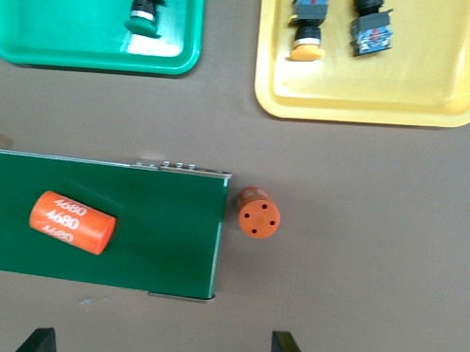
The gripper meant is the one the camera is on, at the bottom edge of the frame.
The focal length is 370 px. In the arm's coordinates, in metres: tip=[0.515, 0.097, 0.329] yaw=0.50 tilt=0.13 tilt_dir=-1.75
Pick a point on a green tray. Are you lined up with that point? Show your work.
Green tray: at (95, 58)
Where the gripper would land: (198, 209)
Gap right in the picture ~ -0.127 m
Gap up in the picture ~ 0.175 m
Picture right, in the arm's axes = (cos(yaw), sin(yaw)) = (cos(0.50), sin(0.50)) = (0.878, 0.479)
Picture up, in the arm's axes = (-sin(yaw), cos(yaw)) = (-0.479, 0.878)
Move = gap right * picture right + gap up * picture up = -0.127 * (0.878, 0.479) + 0.175 * (-0.479, 0.878) = (-0.195, 0.093) m
New position = tip + move = (0.515, 0.097) + (-0.195, 0.093) = (0.320, 0.190) m
Length of the move = sqrt((-0.195)**2 + 0.093**2) = 0.216 m
Lined up (within 0.02 m)? 0.216 >= 0.02, so no
